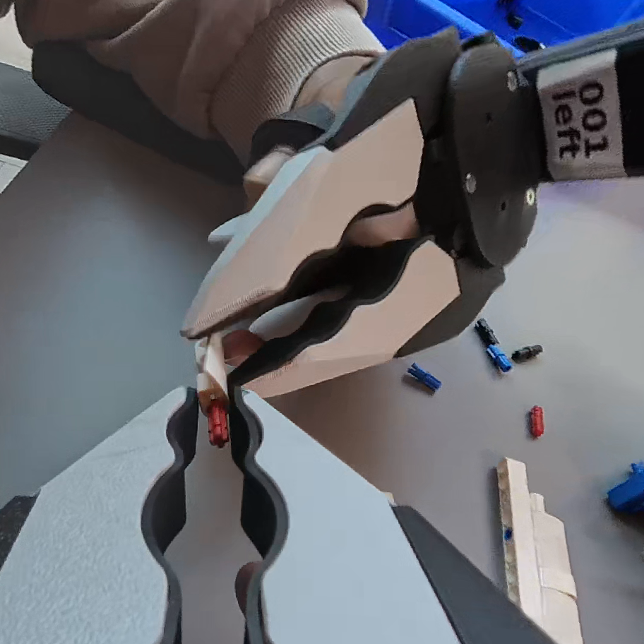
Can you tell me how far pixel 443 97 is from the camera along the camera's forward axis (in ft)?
0.690

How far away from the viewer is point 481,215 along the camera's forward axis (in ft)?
0.726

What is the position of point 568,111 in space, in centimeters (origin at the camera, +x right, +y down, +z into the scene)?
(7.9, -6.5, 23.2)

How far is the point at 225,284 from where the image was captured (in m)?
0.152

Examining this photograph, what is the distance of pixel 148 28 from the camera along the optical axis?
29.5 centimetres

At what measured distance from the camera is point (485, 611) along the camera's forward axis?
2.93 inches

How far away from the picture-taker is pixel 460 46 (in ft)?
0.714

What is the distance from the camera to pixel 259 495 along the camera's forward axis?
9.8 cm

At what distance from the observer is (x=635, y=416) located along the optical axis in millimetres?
299

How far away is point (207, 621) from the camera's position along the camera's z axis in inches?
6.31

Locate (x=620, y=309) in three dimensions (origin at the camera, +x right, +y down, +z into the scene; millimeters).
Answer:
(160, 1, 362)

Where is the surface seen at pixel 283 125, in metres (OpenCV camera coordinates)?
(-0.015, -0.058, 0.198)
